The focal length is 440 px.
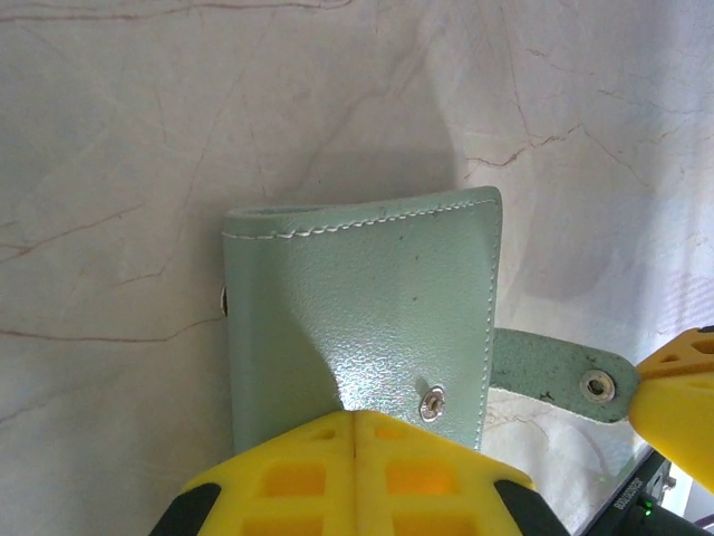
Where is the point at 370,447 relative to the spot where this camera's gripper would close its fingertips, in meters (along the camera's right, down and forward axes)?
(0.003, -0.006, -0.020)

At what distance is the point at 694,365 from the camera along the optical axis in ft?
0.402

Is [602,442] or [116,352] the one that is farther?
[602,442]

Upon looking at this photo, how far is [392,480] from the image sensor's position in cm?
7.0

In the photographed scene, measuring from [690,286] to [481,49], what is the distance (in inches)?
12.46

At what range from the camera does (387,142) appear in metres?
0.101

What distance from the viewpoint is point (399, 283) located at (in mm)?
92

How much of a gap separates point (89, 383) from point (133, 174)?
3.5 cm

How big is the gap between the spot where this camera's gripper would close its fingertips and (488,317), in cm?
5.0

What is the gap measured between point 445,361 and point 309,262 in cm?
5.1

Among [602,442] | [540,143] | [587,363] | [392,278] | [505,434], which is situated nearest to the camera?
[392,278]

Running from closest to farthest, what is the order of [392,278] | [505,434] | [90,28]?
[90,28]
[392,278]
[505,434]

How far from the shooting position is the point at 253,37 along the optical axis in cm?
7.6

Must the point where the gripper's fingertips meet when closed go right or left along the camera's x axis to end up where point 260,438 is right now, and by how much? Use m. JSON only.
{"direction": "left", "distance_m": 0.017}

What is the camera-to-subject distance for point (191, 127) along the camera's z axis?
0.072m

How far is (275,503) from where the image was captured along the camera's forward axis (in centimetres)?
5.8

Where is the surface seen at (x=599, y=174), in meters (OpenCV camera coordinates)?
(0.103, -0.039, 0.180)

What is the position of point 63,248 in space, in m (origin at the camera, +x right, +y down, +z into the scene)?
(-0.043, -0.003, 0.065)

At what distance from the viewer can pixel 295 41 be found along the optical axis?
81mm

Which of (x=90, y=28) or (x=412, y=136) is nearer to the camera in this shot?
(x=90, y=28)

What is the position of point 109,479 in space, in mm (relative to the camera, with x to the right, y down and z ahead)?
(-43, 37, 77)

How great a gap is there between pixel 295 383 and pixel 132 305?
3.1 cm

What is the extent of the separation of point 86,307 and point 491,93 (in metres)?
0.112

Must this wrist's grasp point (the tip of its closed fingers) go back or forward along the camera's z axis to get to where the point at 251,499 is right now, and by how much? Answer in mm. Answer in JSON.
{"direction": "back", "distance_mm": 33}

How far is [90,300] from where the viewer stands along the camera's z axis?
0.069 metres

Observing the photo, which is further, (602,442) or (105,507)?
(602,442)

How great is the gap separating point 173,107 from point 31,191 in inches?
0.94
